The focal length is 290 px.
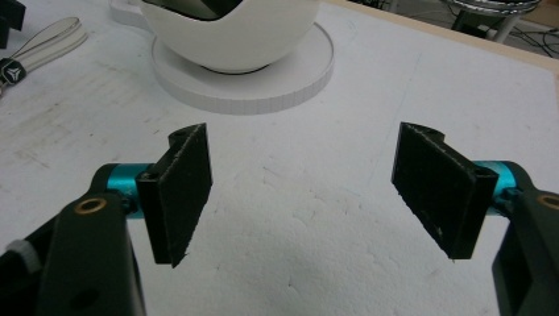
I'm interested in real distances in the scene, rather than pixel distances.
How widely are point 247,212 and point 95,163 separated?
0.105m

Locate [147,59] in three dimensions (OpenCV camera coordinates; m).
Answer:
(-0.121, -0.089, 0.261)

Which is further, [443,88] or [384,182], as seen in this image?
[443,88]

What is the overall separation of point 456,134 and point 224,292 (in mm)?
199

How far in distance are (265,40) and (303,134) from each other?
0.070 meters

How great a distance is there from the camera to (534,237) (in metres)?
0.059

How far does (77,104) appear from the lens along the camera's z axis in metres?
0.218

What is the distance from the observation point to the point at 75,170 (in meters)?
0.180

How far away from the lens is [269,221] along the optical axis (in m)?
0.165

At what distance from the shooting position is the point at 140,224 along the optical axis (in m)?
0.159

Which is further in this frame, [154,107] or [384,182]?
[154,107]

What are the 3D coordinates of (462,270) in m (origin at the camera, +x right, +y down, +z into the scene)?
(0.098, 0.061, 0.153)

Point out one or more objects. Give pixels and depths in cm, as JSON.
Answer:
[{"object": "white stand", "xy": [251, 82], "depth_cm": 22.7}]

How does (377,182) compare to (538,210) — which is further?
(377,182)

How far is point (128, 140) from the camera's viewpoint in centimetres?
19.8

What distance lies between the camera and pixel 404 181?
0.104 metres

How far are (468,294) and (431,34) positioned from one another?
0.282m

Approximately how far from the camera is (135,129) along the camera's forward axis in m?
0.205
